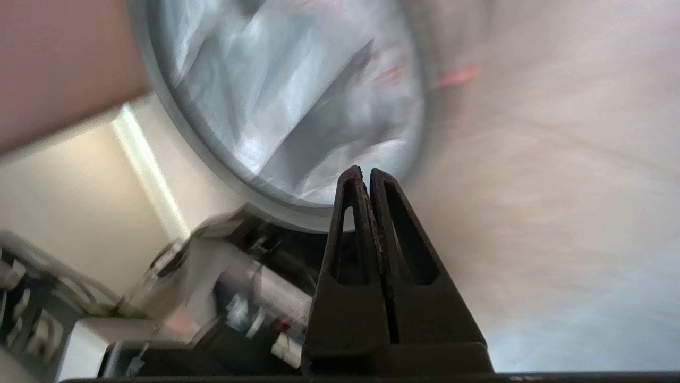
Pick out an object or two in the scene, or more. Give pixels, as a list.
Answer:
- hoop (212, 154)

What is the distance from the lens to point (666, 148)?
0.38 m

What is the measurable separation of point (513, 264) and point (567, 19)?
1.205 ft

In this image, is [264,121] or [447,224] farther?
[447,224]

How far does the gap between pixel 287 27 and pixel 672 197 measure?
48.0 centimetres

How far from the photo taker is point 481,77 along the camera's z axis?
43.3 centimetres

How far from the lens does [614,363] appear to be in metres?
0.57

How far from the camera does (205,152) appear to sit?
358mm

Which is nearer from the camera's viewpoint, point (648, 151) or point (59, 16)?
point (648, 151)

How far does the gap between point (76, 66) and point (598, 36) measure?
0.80m

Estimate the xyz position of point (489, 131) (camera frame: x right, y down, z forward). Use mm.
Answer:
(204, -84, 465)

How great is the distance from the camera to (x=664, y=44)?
0.34 metres

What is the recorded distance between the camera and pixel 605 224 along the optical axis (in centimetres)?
45.6

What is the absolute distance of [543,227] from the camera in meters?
0.50

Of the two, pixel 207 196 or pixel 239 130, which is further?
pixel 207 196

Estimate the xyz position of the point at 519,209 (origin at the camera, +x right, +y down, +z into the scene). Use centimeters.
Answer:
(26.7, 2.4, 50.6)

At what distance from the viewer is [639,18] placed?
33.3 centimetres

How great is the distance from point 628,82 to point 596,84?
2.8 cm
